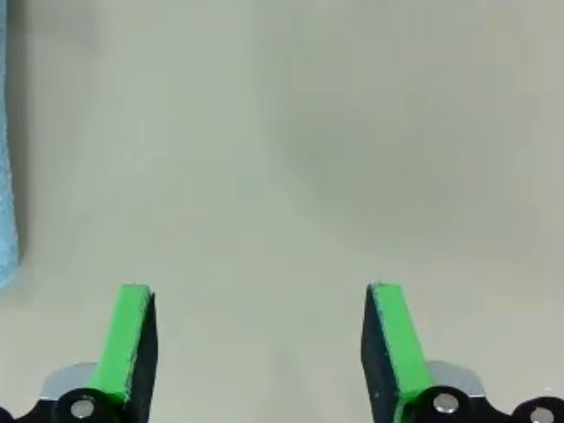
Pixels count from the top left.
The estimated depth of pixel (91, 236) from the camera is 0.309 metres.
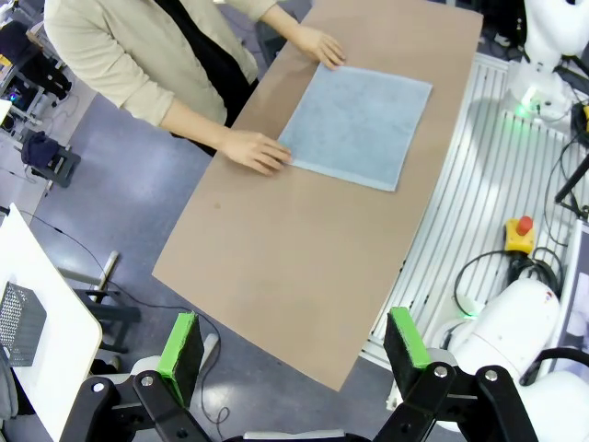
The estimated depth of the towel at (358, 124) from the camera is 0.826 metres.
